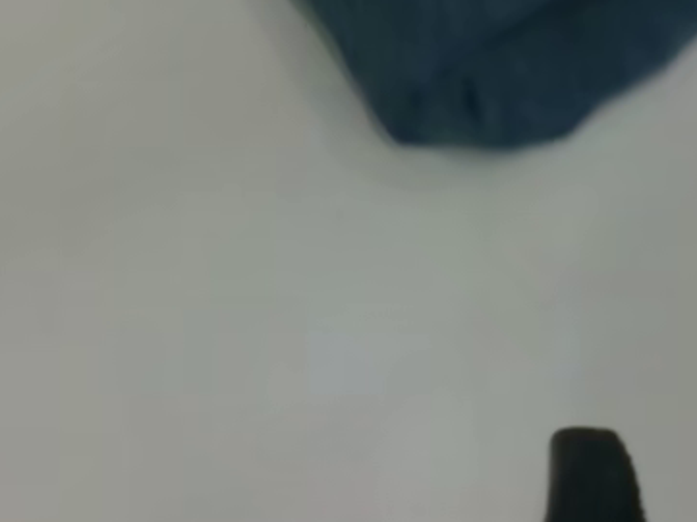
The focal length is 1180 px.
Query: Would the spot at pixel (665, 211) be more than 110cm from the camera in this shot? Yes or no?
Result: No
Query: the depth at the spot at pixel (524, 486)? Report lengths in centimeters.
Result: About 52.0cm
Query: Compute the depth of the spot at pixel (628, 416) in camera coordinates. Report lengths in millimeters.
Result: About 524mm
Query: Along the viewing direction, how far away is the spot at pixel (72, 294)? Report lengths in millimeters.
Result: About 536mm
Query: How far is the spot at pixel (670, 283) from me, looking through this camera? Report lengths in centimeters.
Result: About 53.5cm
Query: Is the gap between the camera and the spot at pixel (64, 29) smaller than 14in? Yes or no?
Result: No
